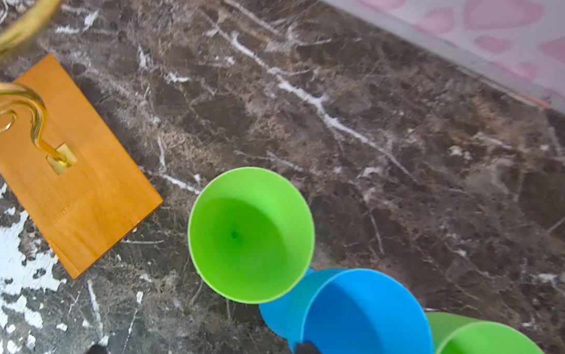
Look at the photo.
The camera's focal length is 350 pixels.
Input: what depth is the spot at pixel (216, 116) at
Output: It's 41.0 cm away.
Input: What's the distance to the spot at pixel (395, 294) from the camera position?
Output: Around 26.2 cm.
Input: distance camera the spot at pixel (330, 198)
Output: Roughly 42.8 cm.
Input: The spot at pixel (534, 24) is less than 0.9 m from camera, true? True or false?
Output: True.
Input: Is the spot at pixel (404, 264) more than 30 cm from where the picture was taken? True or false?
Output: True.
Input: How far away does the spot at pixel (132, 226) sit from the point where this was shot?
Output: The spot at pixel (132, 226) sits about 34.6 cm away.
